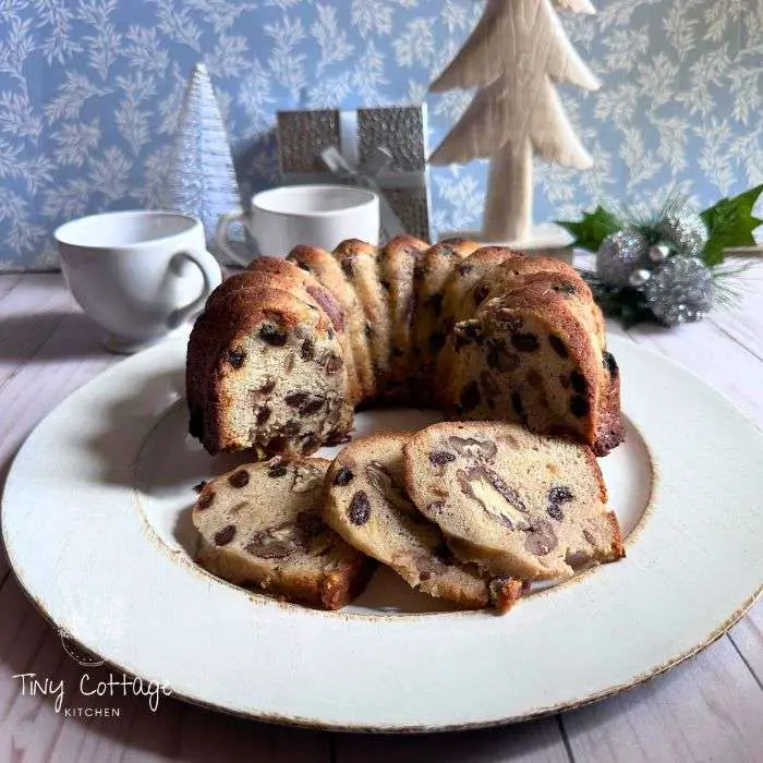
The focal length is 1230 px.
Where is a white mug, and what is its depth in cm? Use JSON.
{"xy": [137, 273], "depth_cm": 76.9}
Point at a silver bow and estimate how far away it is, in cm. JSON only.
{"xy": [366, 181], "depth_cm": 92.5}
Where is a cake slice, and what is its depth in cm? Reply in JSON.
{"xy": [512, 498], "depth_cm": 59.7}
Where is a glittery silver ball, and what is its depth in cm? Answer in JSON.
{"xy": [680, 291], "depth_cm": 82.4}
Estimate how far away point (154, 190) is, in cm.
97.6
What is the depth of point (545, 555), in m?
0.575
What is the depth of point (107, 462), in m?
0.648
